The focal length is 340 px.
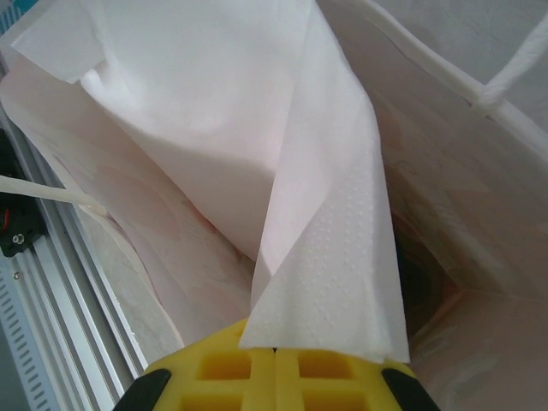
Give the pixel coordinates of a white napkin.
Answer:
(257,128)

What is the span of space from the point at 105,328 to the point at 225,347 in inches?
15.71

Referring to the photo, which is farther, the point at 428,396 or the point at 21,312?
the point at 21,312

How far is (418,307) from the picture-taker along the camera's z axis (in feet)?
0.981

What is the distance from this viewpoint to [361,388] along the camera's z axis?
57 mm

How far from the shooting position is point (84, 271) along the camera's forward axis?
0.425m

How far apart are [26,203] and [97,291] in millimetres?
172

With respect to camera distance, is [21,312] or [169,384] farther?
[21,312]

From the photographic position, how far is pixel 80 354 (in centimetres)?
40.7

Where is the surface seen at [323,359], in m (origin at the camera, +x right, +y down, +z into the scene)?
(0.011, 0.032, 0.070)

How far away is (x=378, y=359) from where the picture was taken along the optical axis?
0.210 ft

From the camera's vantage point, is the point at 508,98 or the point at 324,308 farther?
the point at 508,98

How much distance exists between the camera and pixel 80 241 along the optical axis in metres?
0.433

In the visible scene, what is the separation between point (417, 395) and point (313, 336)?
21 mm

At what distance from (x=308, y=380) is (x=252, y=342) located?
0.66 inches

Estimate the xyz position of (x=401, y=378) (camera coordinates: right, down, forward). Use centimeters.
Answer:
(2.3, 3.0, 5.9)

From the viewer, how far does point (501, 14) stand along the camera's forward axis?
0.337 m

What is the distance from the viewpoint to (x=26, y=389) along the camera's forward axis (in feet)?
1.384
